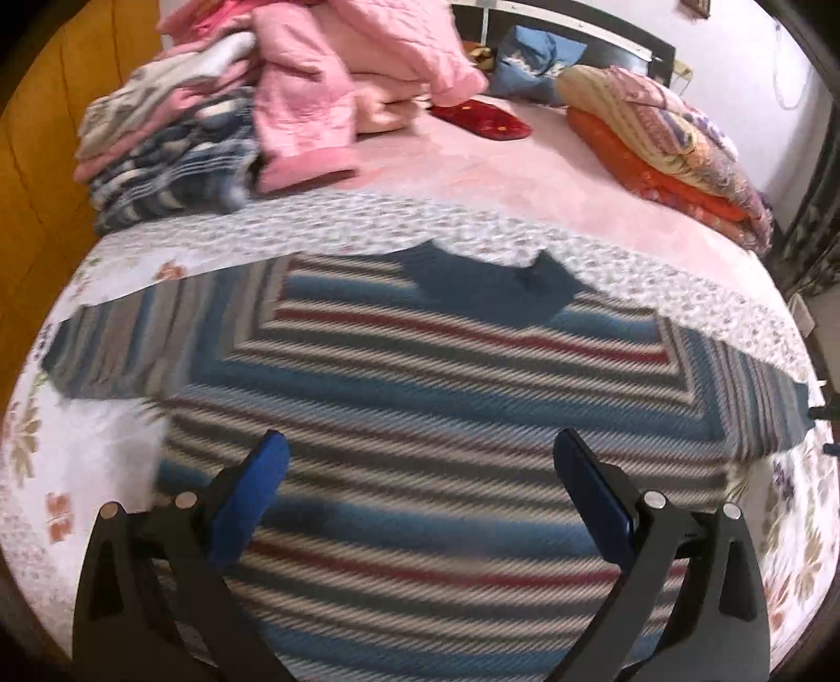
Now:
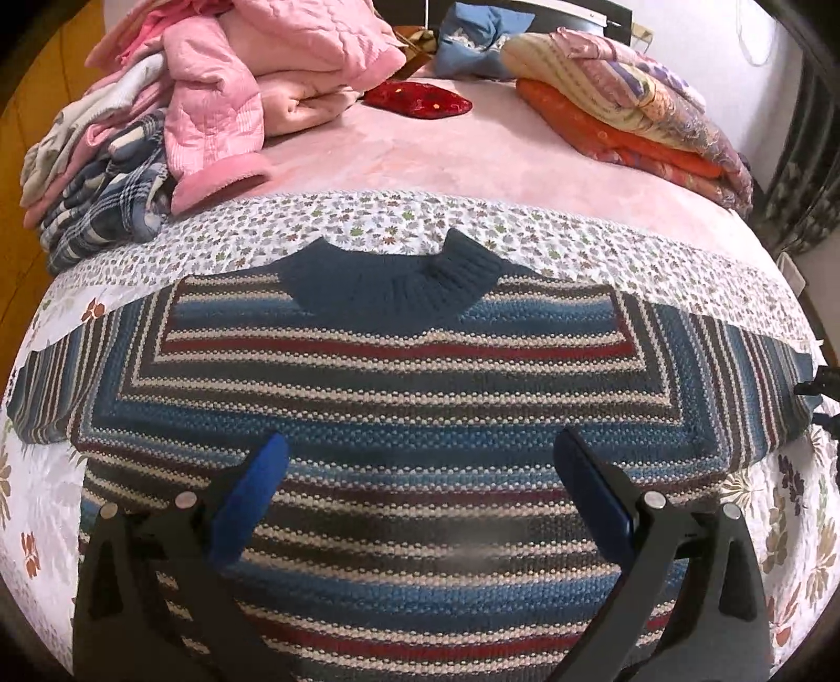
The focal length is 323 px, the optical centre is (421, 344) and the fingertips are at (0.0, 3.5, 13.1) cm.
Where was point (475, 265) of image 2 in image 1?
[558, 281]
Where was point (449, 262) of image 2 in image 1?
[538, 275]
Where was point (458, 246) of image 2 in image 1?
[545, 264]
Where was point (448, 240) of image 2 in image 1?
[538, 258]
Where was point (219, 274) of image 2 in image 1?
[336, 256]
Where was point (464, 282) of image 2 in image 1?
[550, 293]
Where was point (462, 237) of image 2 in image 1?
[551, 257]
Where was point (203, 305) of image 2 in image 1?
[320, 281]
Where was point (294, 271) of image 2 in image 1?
[411, 264]
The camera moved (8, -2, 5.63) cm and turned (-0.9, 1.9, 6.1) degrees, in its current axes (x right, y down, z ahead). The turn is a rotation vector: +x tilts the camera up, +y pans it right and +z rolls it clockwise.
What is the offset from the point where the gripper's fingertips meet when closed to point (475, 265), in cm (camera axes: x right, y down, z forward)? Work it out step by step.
Same point in image 1: (558, 281)
Lens distortion: too large to triangulate
Depth ≈ 25.5 cm
Right of the camera ≈ 4.4 cm
Down from the camera ≈ -6.5 cm
From the fingertips = (right, down, depth) − fingertips = (4.4, -6.5, 25.5) − (0.0, 3.5, 13.1) = (4.4, -10.0, 12.4) cm
Between the fingers? no
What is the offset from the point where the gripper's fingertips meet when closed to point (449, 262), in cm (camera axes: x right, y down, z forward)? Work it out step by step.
Same point in image 1: (538, 275)
Lens distortion: too large to triangulate
Depth ≈ 25.6 cm
Right of the camera ≈ 2.2 cm
Down from the camera ≈ -6.7 cm
From the fingertips = (right, down, depth) − fingertips = (2.2, -6.7, 25.6) − (0.0, 3.5, 13.1) = (2.2, -10.2, 12.5) cm
Between the fingers? no
